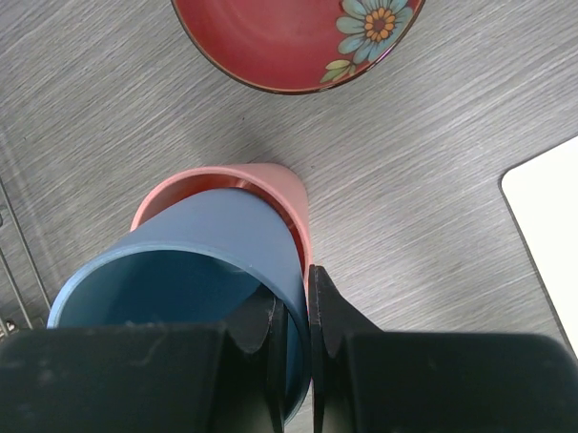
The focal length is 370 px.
1. The white board @ (563, 248) sits on which side of the fingers, left or right?
Right
2. Distance from the end of the fingers to the light blue cup @ (181, 277), please.
5.3cm
3. How far sideways must you move the gripper to be aligned with the red patterned plate @ (286, 38)?
Left 1.0cm
